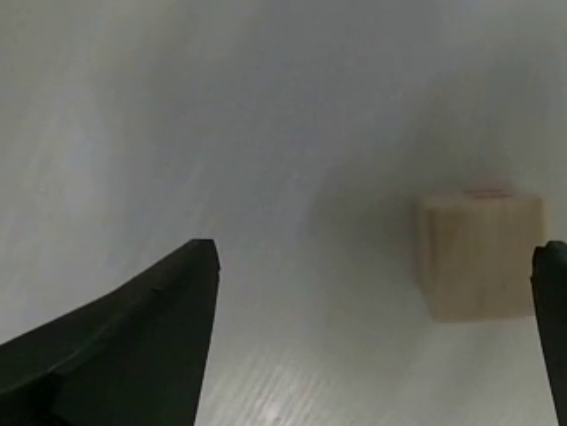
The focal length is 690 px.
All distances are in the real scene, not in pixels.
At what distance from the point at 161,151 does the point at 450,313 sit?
0.295 ft

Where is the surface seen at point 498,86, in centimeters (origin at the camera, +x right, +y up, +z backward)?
(6.0, 3.5, -18.4)

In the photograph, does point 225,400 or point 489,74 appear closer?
point 489,74

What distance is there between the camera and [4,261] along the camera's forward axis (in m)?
0.204

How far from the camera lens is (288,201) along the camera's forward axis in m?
0.194

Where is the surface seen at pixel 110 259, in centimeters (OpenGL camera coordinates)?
(-4.7, -1.2, -20.1)

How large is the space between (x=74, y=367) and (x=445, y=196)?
0.122m

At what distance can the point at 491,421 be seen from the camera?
198 millimetres

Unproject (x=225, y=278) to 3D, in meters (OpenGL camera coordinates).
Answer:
(-0.015, -0.018, -0.199)

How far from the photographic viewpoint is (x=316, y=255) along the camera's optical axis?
0.642 feet

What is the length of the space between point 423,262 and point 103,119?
0.312 ft

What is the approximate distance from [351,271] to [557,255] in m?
0.073

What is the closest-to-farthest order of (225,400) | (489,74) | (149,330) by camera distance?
(149,330) < (489,74) < (225,400)

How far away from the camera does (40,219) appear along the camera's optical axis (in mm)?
201

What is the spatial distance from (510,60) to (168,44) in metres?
0.094

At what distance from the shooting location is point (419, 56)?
0.607 feet

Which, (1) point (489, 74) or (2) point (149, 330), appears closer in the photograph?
(2) point (149, 330)

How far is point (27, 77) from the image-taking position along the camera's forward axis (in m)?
0.196

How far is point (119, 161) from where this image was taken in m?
0.197

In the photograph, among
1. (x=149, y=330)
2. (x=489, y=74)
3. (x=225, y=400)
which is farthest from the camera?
(x=225, y=400)

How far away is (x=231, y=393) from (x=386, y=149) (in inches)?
3.24

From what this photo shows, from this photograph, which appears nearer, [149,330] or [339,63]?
[149,330]

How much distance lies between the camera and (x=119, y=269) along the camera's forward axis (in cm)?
20.1
